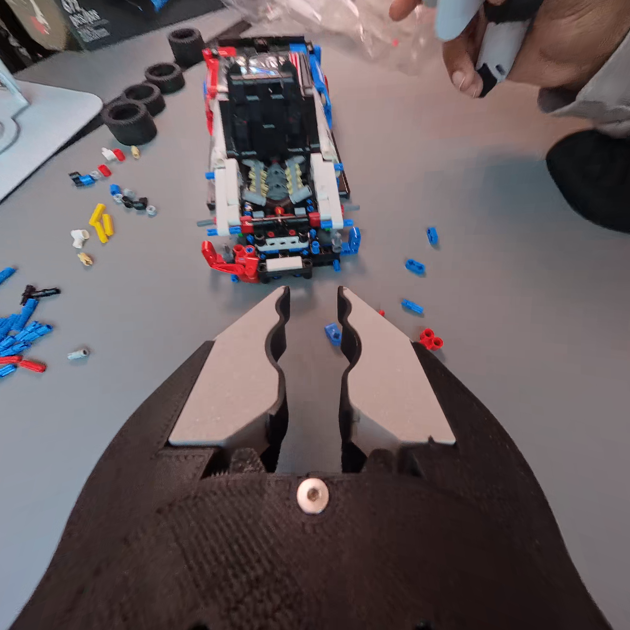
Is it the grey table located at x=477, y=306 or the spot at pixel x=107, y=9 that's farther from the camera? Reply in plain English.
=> Looking at the grey table located at x=477, y=306 and the spot at pixel x=107, y=9, the one further back is the spot at pixel x=107, y=9.
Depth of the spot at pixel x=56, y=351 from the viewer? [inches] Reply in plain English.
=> Seen from the camera, the spot at pixel x=56, y=351 lies at a depth of 7.1 inches.
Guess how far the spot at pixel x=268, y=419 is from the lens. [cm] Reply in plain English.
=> From the viewpoint of this photo, the spot at pixel x=268, y=419 is 6.9 centimeters away.
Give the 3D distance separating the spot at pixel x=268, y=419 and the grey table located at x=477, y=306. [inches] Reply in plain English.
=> The direct distance between the spot at pixel x=268, y=419 and the grey table located at x=477, y=306 works out to 7.6 inches.
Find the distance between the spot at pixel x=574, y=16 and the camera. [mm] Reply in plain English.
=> In camera coordinates, the spot at pixel x=574, y=16 has a depth of 175 millimeters.
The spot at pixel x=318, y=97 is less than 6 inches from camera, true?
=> No
